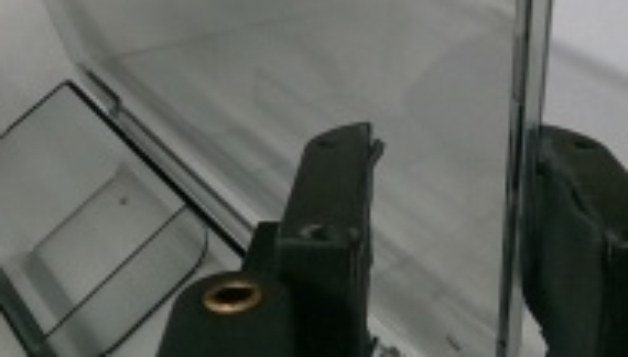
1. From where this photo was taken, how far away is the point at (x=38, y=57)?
34.0 cm
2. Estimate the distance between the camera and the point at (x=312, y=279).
7.2 cm
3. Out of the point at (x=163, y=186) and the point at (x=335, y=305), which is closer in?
the point at (x=335, y=305)
